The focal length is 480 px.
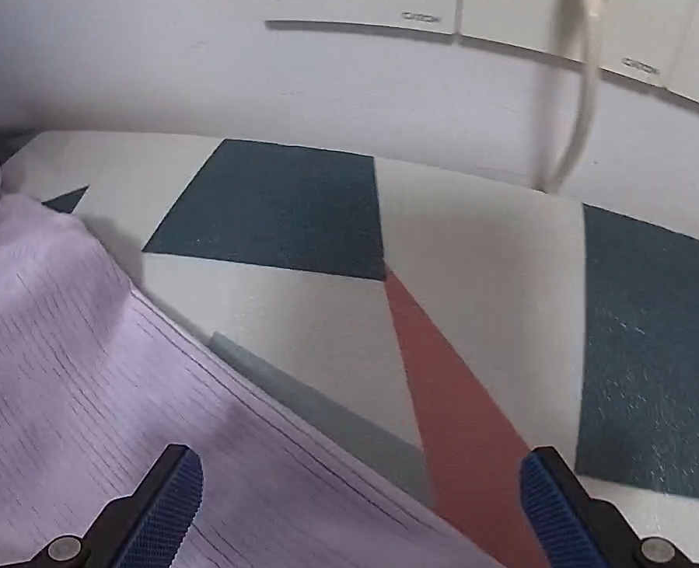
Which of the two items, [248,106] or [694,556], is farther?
[248,106]

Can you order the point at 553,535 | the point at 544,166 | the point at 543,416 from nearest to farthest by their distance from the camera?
the point at 553,535 < the point at 543,416 < the point at 544,166

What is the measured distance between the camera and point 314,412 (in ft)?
0.466

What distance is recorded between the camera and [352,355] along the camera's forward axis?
0.502ft

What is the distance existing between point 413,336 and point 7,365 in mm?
147

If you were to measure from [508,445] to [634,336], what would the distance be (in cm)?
6.5

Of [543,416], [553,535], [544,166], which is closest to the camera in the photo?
[553,535]

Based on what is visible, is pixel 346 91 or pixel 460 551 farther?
pixel 346 91

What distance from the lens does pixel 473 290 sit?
0.541 feet

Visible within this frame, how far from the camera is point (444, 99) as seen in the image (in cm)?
20.2

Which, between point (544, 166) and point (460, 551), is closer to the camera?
point (460, 551)

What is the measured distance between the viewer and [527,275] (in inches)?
6.58

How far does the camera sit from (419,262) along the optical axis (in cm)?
17.3

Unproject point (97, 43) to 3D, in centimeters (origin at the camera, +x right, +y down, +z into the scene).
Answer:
(-14.8, -14.4, 22.7)

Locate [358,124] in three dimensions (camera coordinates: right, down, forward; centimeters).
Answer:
(0.4, -7.9, 22.8)

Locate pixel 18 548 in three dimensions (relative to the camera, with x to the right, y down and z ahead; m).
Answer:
(-0.108, 0.083, 0.109)

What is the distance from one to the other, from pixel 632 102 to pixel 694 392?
0.387 feet

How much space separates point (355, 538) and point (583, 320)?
107 mm

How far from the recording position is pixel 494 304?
161mm

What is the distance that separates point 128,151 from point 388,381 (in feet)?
0.596

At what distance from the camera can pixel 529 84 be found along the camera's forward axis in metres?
0.181

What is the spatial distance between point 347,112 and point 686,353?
18.5cm

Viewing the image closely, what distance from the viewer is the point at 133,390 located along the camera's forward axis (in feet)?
0.470
